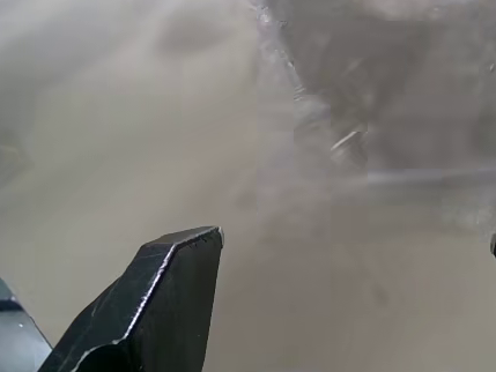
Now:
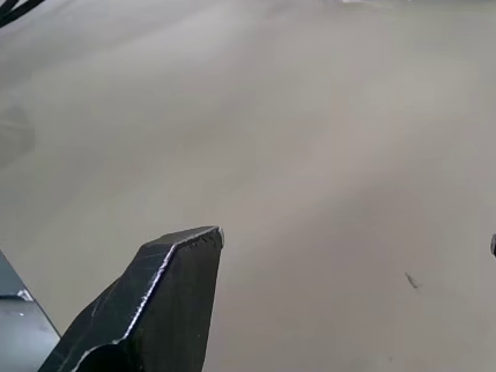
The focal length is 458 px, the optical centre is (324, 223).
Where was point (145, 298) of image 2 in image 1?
on the gripper
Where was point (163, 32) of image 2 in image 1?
[149, 53]
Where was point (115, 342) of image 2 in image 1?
on the gripper
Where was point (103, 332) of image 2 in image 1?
on the gripper
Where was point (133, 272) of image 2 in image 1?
on the gripper
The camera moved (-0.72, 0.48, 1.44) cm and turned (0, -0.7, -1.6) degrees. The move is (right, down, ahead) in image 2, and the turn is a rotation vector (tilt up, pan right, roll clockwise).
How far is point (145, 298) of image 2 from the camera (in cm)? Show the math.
Match in image 1: it moves with the camera, so can't triangulate
Estimated depth ≈ 6.4 cm
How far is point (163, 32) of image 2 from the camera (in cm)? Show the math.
Match in image 1: (149, 53)
Lens distortion: small
Corrected for the turn = (149, 53) rotated by (0, 0.7, 1.6) degrees = (160, 49)
Disparity in y = 49 - 32 = 17 px
Pixels from centre = 49 - 223 = -174 px
Depth = (focal length · move down - pixels from centre · move ahead) / disparity = (458 · 0.48 - (-174) · 1.44) / 17 = (219.84 - (-250.56)) / 17 = 470.4 / 17 = 27.7 cm
